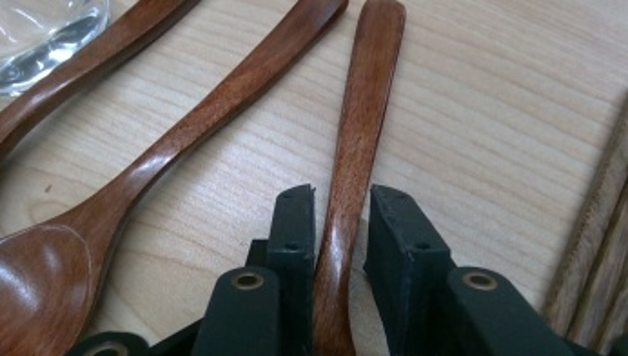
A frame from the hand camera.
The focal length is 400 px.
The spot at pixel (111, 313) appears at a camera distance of 4.2 in.
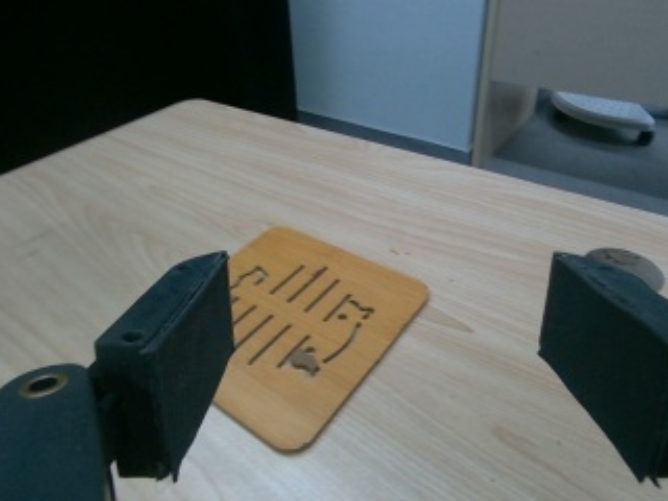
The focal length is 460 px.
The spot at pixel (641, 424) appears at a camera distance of 2.4 in.
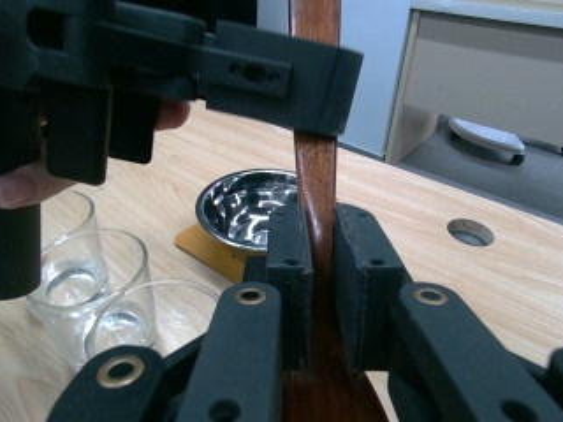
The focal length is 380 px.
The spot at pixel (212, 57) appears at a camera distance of 3.8 in.
